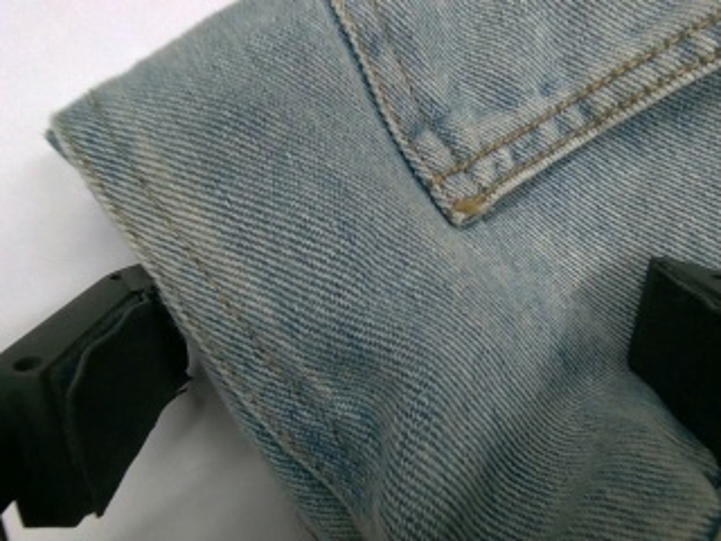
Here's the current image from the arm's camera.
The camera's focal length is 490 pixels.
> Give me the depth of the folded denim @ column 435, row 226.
8.1 centimeters from the camera.
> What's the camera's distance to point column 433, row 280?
Approximately 7.8 centimeters.
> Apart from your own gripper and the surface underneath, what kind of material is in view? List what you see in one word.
Denim
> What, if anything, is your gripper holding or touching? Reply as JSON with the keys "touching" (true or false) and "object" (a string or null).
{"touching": true, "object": "blue denim garment"}
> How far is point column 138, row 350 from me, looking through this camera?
7.7 centimeters.
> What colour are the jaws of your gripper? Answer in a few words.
They are black.
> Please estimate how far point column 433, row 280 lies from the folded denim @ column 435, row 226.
Around 0.9 centimeters, point to point.
